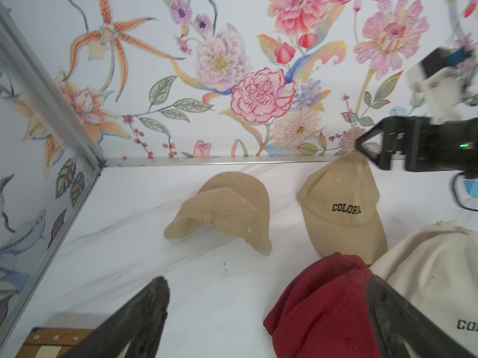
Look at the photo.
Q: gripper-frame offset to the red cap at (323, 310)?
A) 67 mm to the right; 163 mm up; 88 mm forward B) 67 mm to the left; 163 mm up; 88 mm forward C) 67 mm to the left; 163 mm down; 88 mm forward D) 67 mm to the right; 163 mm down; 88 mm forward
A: D)
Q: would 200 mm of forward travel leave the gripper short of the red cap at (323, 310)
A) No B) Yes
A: A)
